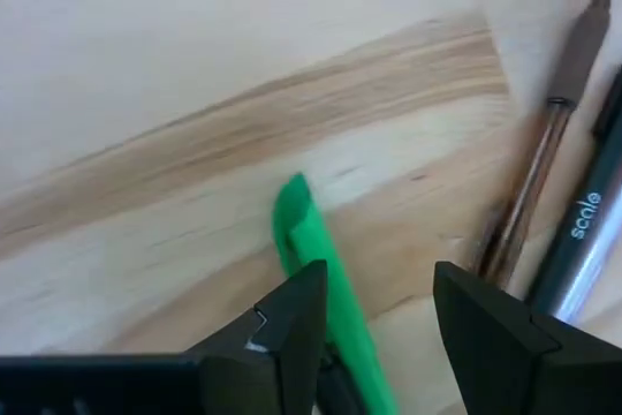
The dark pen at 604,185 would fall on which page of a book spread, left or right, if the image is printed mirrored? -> left
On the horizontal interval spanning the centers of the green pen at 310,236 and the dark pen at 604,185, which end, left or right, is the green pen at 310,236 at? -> left
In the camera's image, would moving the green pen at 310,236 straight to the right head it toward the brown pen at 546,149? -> yes
